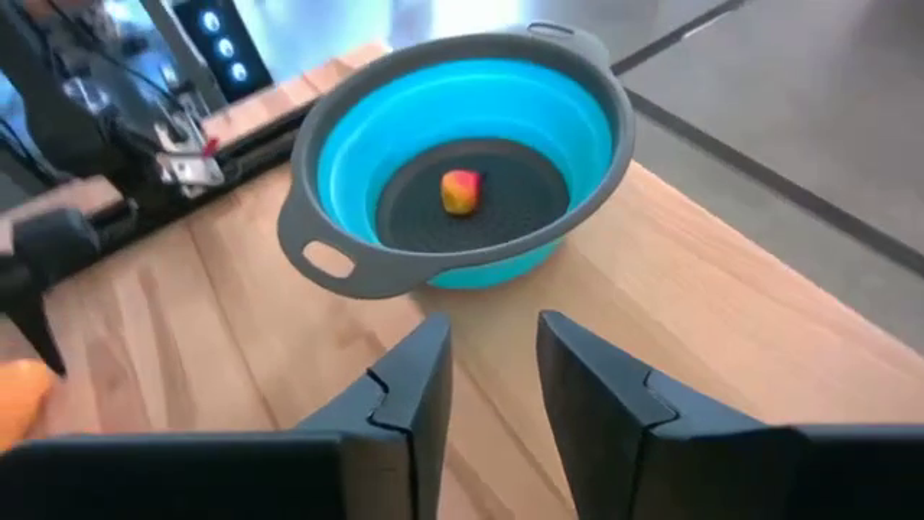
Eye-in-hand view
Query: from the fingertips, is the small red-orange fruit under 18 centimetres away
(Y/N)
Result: N.
